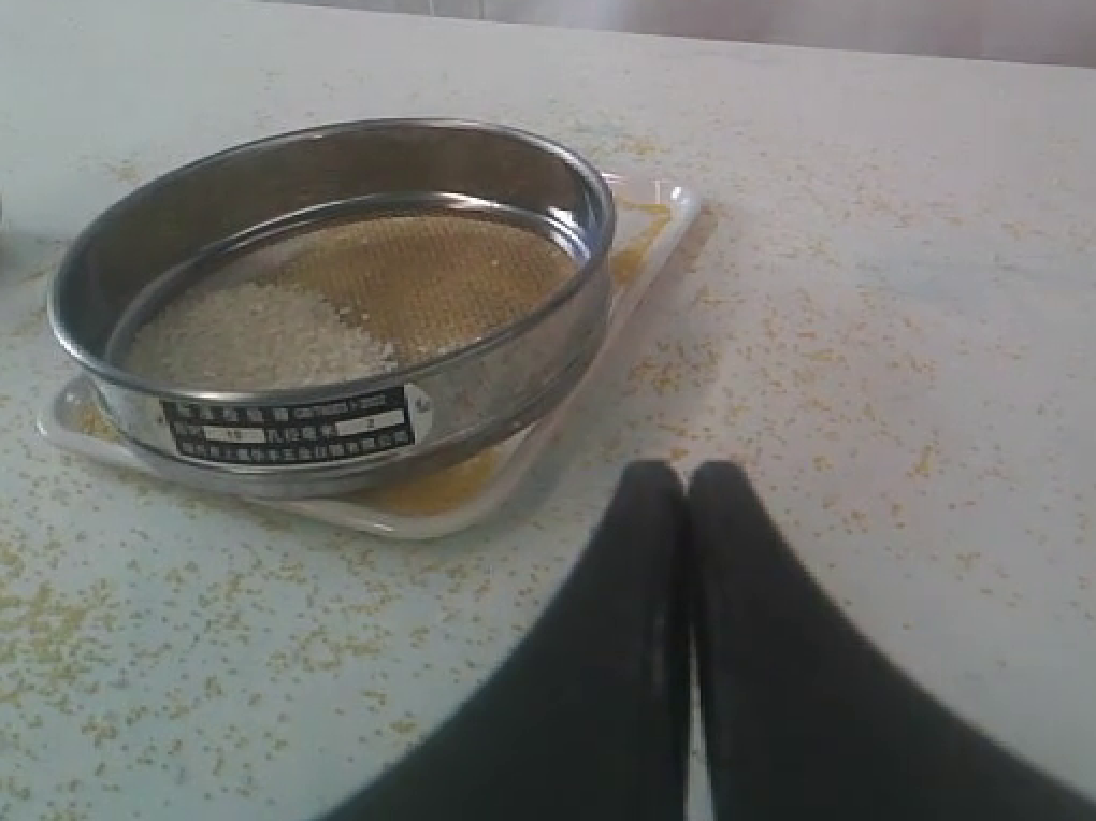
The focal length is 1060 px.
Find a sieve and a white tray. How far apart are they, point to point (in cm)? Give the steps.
Sieve: pixel (448, 241), depth ≈ 49.4 cm
White tray: pixel (658, 209), depth ≈ 52.6 cm
Difference in the image plane ≈ 10.0 cm
Depth difference = 52.6 − 49.4 = 3.2 cm
Total distance = √(difference in the image plane² + depth difference²) = √(10.0² + 3.2²) = 10.5 cm
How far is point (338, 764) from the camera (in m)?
0.285
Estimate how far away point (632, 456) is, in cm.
38.1
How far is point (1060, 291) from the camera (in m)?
0.460
